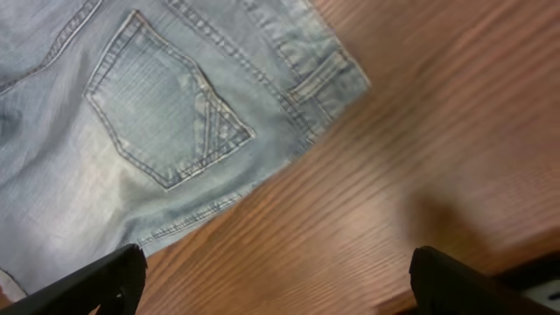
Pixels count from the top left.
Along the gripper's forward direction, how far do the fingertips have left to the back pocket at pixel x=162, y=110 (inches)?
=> 6.9 inches.
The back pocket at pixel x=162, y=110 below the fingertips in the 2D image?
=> No.
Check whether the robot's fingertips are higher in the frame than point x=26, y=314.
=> Yes.
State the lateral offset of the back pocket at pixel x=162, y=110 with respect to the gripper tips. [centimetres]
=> Left: 10.4 centimetres.
